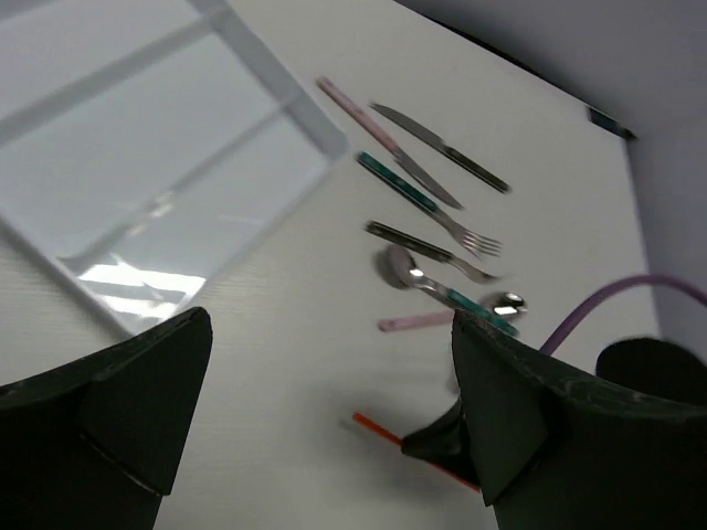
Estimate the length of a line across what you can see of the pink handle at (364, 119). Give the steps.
Physical size ≈ 11.8 cm
Endpoints: (319, 78), (396, 149)
Size in pixels = √((396 − 319)² + (149 − 78)²) = 105 px
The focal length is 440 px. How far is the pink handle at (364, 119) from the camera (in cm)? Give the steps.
Distance = focal length × physical size / size in pixels = 440 × 11.8 / 105 = 49.4 cm
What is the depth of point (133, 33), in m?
0.380
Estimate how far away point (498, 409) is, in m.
0.101
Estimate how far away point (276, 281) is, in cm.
40.5
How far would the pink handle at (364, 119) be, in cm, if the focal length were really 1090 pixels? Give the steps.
Distance = focal length × physical size / size in pixels = 1090 × 11.8 / 105 = 122.5 cm
